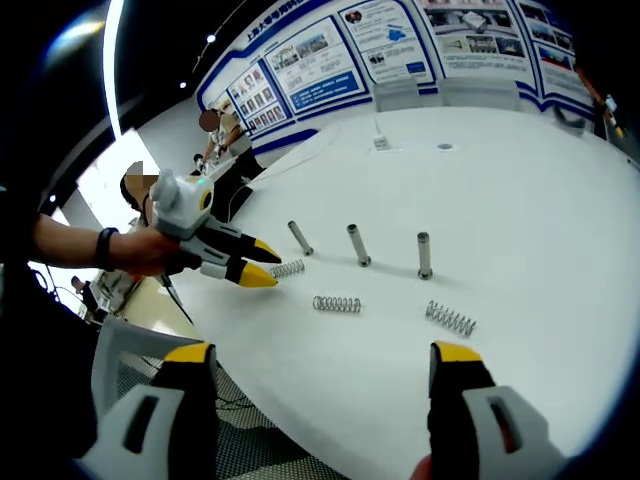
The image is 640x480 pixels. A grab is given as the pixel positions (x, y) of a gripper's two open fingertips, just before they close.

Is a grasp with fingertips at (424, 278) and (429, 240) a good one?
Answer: Yes

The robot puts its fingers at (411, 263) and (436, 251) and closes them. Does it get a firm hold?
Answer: Yes

